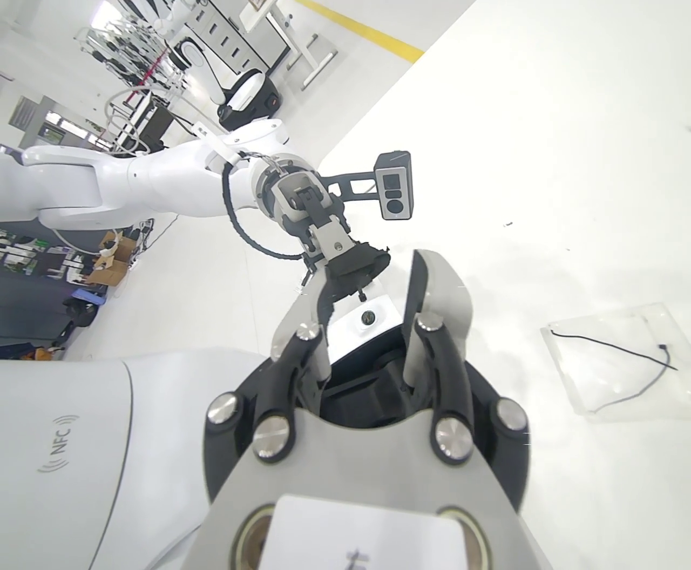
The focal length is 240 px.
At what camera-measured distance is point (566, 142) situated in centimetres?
34.3

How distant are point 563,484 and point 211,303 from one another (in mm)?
2334

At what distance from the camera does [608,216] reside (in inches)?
11.47

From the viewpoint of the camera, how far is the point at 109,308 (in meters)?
3.437

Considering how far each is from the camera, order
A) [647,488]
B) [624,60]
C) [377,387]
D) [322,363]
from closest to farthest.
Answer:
1. [322,363]
2. [647,488]
3. [624,60]
4. [377,387]

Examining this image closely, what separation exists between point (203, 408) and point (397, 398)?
0.558 metres

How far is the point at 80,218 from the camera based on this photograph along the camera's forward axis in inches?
13.52

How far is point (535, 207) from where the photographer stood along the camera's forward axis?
0.337 m

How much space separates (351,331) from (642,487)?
65.2cm

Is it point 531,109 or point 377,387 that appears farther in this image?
point 377,387

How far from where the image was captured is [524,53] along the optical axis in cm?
42.6

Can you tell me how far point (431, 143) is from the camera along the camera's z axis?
0.474 metres

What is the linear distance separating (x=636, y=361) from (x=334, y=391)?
0.656 m

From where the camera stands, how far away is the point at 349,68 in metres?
2.038

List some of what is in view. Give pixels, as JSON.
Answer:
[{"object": "clear plastic sheet", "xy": [643, 324]}, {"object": "tie", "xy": [360, 295]}]

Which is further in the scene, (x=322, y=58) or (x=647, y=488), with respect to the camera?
(x=322, y=58)

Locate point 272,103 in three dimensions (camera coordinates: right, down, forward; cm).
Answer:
(-96.2, -166.8, 245.6)

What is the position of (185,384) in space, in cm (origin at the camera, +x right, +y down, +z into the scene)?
(-20.4, 13.4, 27.2)
